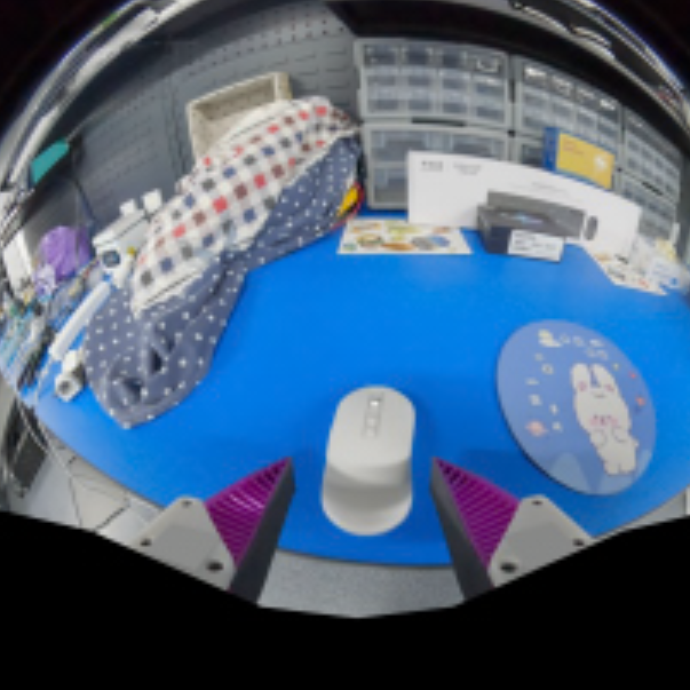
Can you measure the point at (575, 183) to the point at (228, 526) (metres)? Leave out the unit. 0.649
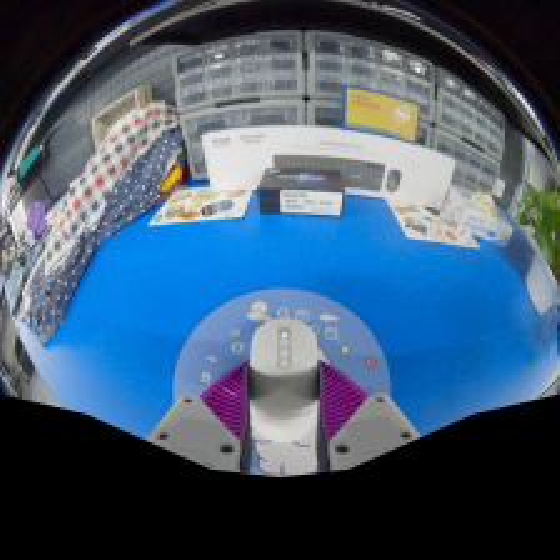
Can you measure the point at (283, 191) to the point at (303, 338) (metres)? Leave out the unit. 0.269
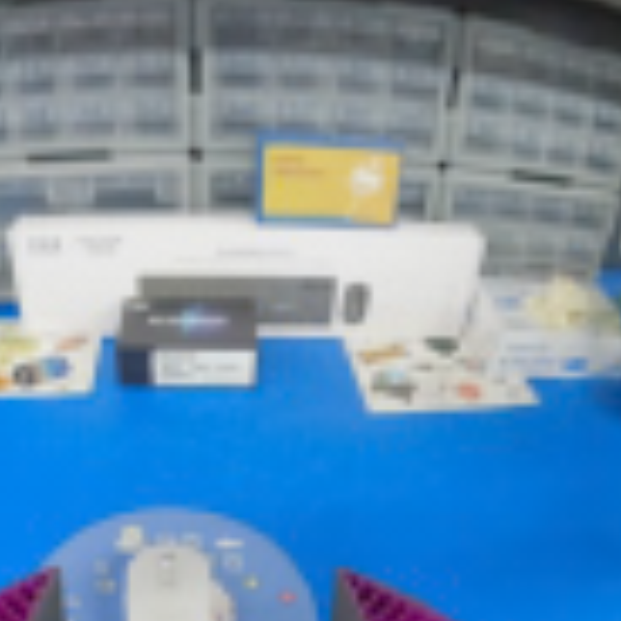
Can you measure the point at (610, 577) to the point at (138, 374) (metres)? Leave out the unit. 0.508
